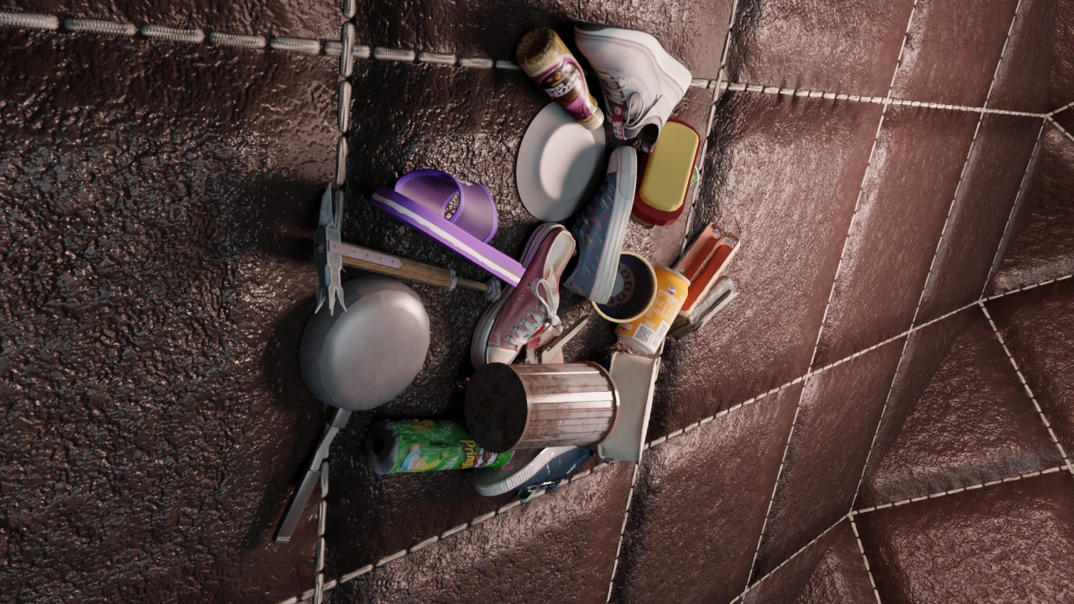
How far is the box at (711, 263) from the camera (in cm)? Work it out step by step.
Edge pixels: (736, 235), (678, 314)
Real size parallel to the image plane: about 17.6 cm
Size in the image = sqrt((736 - 678)^2 + (314 - 235)^2) = 98 px
Focal length: about 770 px
Depth = focal length * real size / size in the image = 770 * 17.6 / 98 = 138.3 cm
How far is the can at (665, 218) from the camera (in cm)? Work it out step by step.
Edge pixels: (630, 218), (698, 180)
Real size parallel to the image plane: about 12.3 cm
Size in the image = sqrt((698 - 630)^2 + (218 - 180)^2) = 78 px
Depth = focal length * real size / size in the image = 770 * 12.3 / 78 = 121.4 cm
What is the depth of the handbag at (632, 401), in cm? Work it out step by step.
Edge pixels: (636, 354), (616, 461)
Real size parallel to the image plane: about 18.7 cm
Size in the image = sqrt((636 - 616)^2 + (461 - 354)^2) = 109 px
Depth = focal length * real size / size in the image = 770 * 18.7 / 109 = 132.1 cm
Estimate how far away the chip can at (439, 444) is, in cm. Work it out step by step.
Edge pixels: (366, 462), (515, 451)
Real size parallel to the image plane: about 20.6 cm
Size in the image = sqrt((515 - 366)^2 + (462 - 451)^2) = 149 px
Depth = focal length * real size / size in the image = 770 * 20.6 / 149 = 106.5 cm
